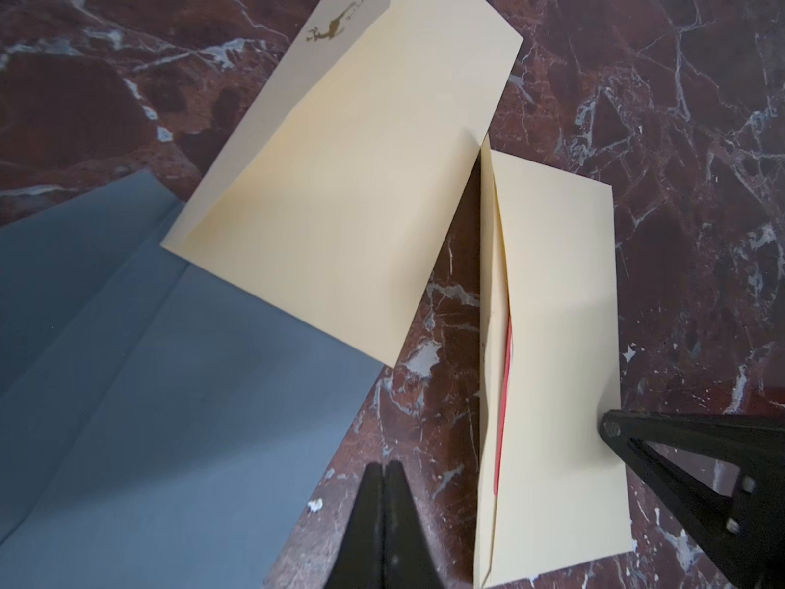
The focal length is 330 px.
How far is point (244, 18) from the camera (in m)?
0.155
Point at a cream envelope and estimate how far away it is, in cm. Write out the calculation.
Position in the image: (318, 213)
Opposite edges: (261, 91), (460, 195)
Apparent size = sqrt((460 - 261)^2 + (195 - 91)^2) = 225 px
Physical size ≈ 11.1 cm
Depth = focal length * physical size / apparent size = 330 * 11.1 / 225 = 16.3 cm
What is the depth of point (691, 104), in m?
0.291
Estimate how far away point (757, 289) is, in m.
0.299
